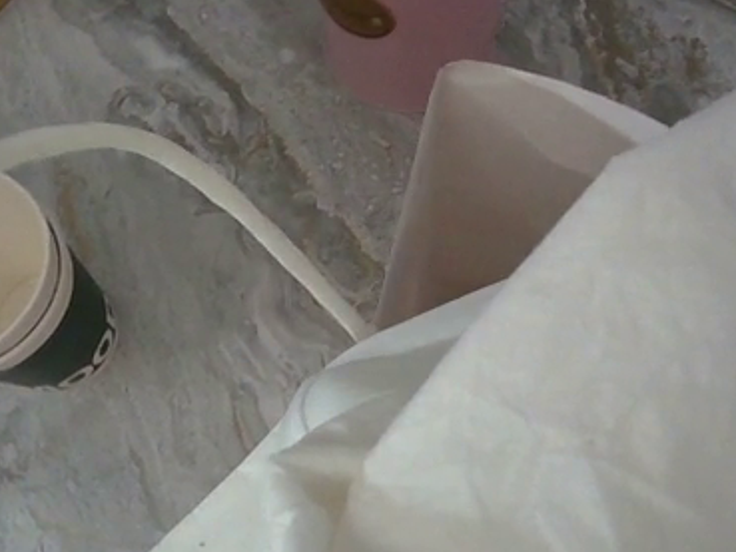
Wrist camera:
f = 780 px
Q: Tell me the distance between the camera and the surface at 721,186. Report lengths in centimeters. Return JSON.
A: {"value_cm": 6.4}
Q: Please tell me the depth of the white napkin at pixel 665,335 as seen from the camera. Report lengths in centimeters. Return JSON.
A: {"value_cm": 5.6}
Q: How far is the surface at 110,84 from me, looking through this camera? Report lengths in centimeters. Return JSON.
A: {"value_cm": 48.8}
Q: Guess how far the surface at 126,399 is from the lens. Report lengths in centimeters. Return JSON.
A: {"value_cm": 42.3}
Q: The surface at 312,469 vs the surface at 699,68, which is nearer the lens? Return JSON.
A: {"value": "surface at 312,469"}
